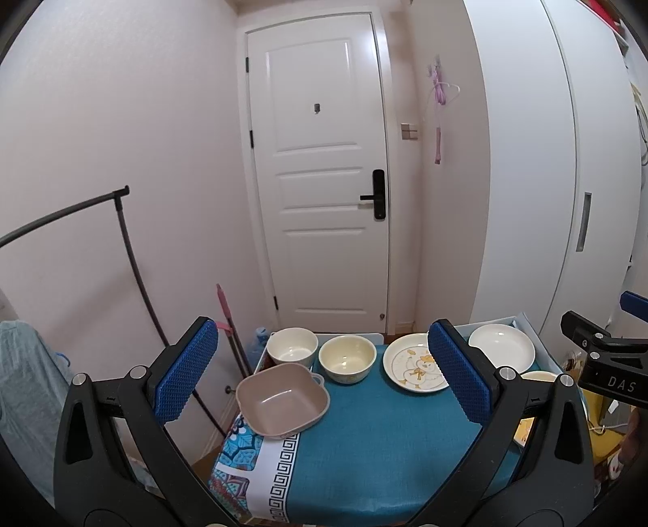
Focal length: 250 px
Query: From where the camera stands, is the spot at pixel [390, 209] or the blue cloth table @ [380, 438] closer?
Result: the blue cloth table @ [380, 438]
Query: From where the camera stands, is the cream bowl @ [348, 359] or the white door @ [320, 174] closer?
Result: the cream bowl
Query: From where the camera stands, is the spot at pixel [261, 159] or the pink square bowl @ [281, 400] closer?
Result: the pink square bowl @ [281, 400]
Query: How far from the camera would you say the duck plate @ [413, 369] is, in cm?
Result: 50.3 cm
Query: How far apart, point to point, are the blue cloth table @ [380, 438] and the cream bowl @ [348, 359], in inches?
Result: 8.2 in
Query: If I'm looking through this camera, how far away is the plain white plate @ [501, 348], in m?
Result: 0.478 m
